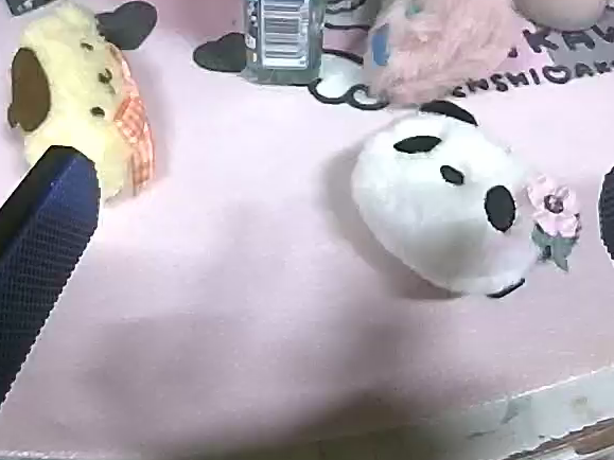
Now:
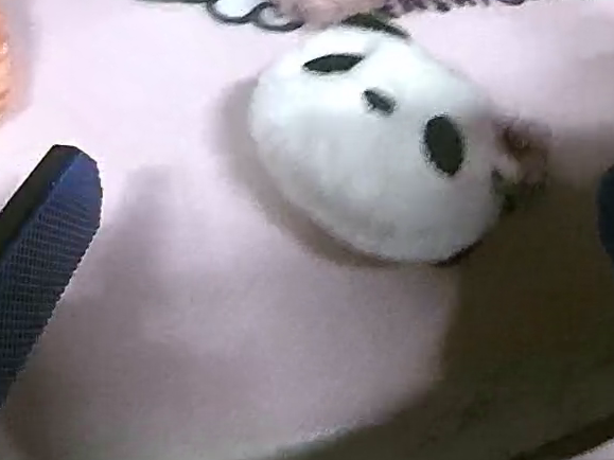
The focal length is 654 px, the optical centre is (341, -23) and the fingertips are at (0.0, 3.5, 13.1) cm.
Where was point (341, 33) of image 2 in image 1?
[423, 118]
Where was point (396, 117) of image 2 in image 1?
[464, 187]
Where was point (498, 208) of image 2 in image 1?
[539, 255]
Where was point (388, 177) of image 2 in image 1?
[457, 232]
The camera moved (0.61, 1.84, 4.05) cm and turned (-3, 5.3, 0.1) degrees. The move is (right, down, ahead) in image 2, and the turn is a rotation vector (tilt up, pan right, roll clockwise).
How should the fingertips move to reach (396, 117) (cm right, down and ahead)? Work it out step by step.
In image 1: (464, 187)
Lens distortion: too large to triangulate
Depth by eye ≈ 12.4 cm
Right of the camera = (x - centre x) * depth / focal length = (396 - 341) * 12.4 / 654 = 1.0 cm
Down from the camera = (y - centre y) * depth / focal length = (117 - (-23)) * 12.4 / 654 = 2.7 cm
From the fingertips = (right, down, depth) - fingertips = (1.0, 2.7, 12.4) - (0.0, 3.5, 13.1) = (1.0, -0.8, -0.7) cm
Would closing now pinch that exact spot? yes
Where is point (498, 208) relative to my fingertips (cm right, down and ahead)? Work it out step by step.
In image 1: (539, 255)
Lens distortion: too large to triangulate
Depth by eye ≈ 11.8 cm
Right of the camera ≈ 3.0 cm
Down from the camera ≈ 4.5 cm
From the fingertips = (right, down, depth) - fingertips = (3.0, 4.5, 11.8) - (0.0, 3.5, 13.1) = (3.0, 1.0, -1.3) cm
Would closing now pinch that exact spot? maybe
